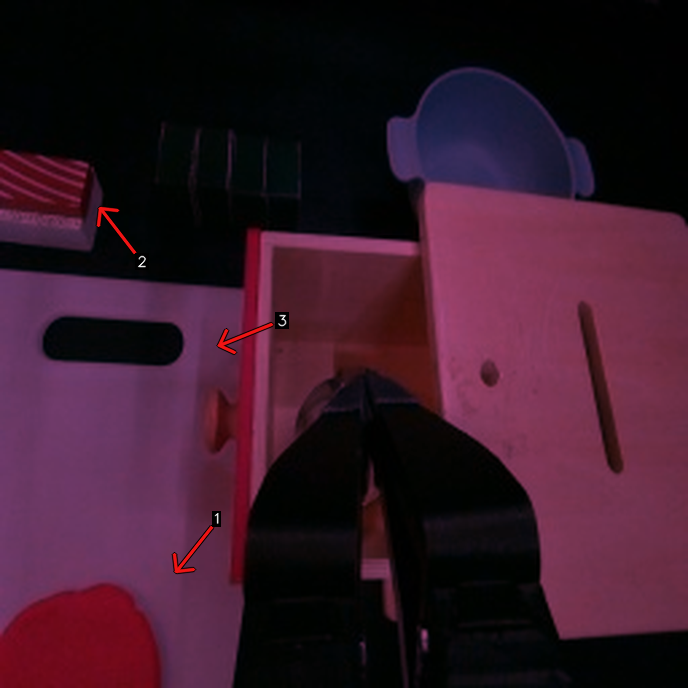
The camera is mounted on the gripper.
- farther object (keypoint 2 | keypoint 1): keypoint 2
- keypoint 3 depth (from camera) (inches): 9.8
